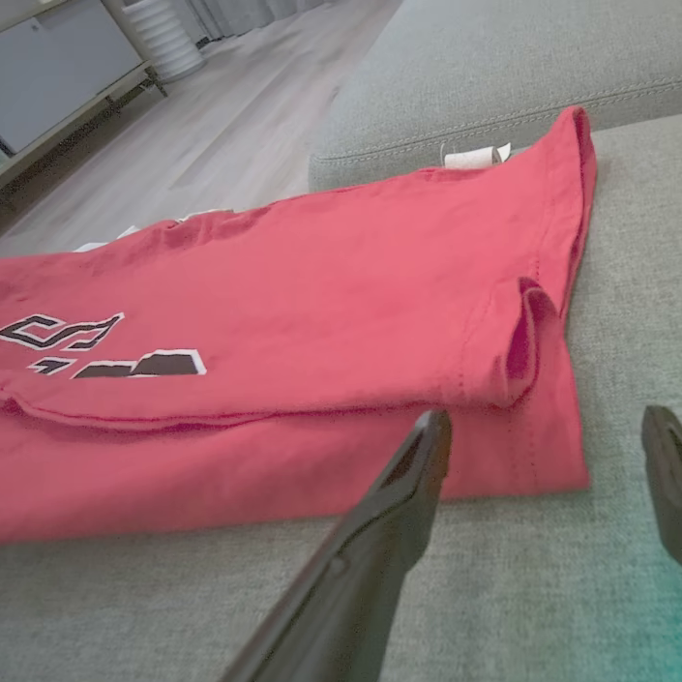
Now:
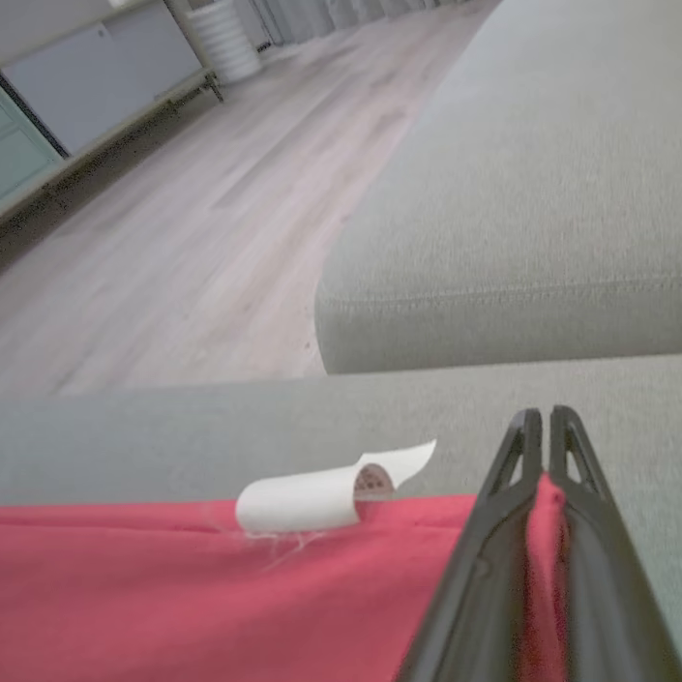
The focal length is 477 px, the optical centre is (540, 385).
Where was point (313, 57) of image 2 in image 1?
[255, 46]
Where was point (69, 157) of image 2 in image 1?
[14, 155]
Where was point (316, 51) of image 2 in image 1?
[257, 41]
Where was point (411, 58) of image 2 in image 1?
[357, 34]
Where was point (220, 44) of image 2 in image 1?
[158, 39]
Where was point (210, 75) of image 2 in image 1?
[151, 71]
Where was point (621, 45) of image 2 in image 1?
out of view
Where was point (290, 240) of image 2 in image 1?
[257, 203]
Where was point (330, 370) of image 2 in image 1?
hidden
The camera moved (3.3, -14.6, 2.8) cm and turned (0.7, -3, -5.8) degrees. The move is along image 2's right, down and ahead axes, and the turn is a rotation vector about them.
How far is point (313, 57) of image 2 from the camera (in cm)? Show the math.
In image 1: (255, 46)
Lens distortion: too large to triangulate
Depth by eye ≈ 259.6 cm
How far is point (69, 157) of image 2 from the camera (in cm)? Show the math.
In image 1: (14, 155)
Lens distortion: too large to triangulate
Depth by eye ≈ 167.8 cm
